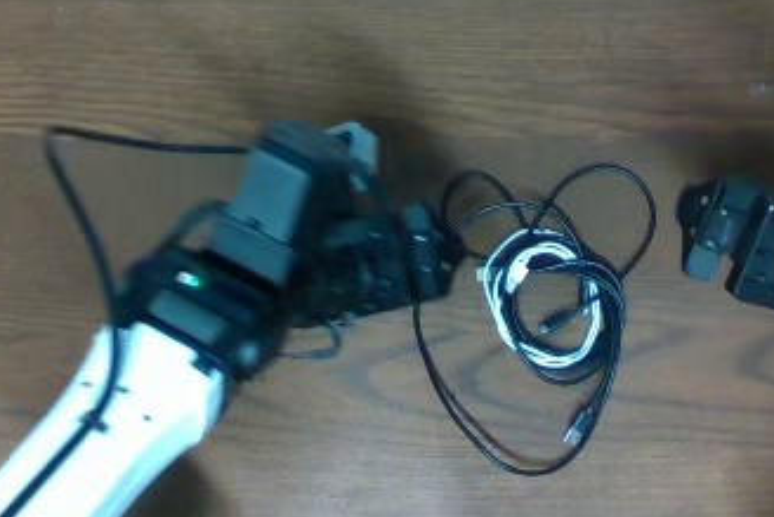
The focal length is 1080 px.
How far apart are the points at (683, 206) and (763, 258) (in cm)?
8.9
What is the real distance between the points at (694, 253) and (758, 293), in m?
0.044
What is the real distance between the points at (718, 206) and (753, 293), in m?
0.057
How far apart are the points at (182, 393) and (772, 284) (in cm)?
35.7
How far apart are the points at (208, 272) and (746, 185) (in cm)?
32.3
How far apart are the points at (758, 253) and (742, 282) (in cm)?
2.0
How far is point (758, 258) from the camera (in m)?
0.641
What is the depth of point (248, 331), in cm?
56.3
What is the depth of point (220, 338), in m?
0.541
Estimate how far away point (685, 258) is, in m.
0.667
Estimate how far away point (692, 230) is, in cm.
69.7
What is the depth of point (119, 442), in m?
0.495
